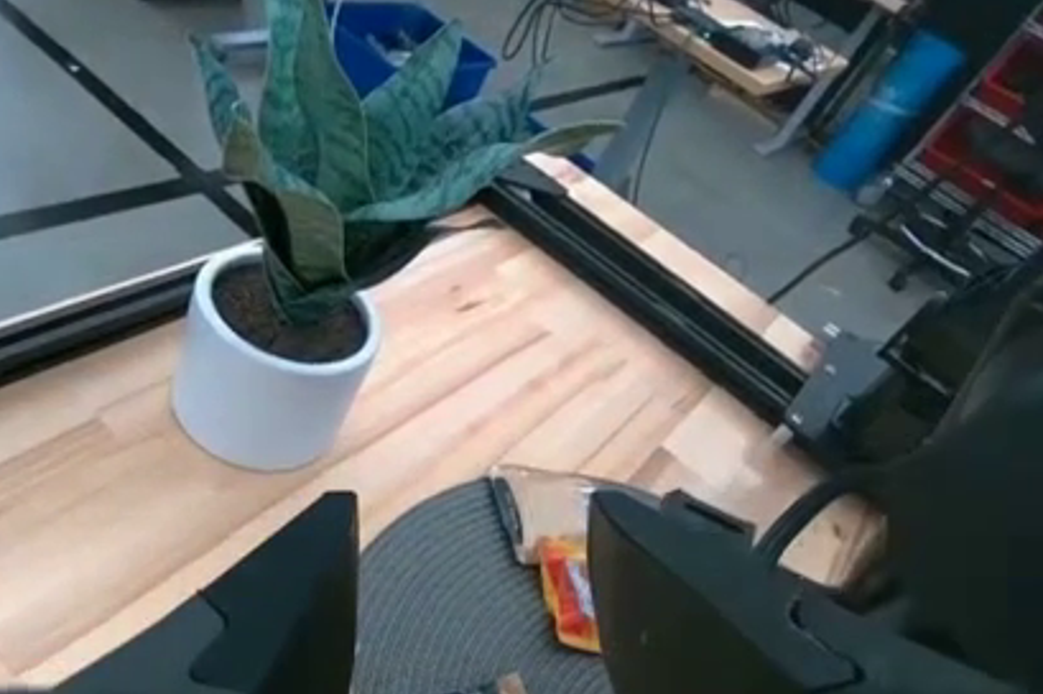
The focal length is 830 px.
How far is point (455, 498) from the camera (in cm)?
45.6
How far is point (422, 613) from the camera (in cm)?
39.5
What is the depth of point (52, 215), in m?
1.816
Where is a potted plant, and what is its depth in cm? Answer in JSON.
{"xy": [353, 167], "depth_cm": 32.4}
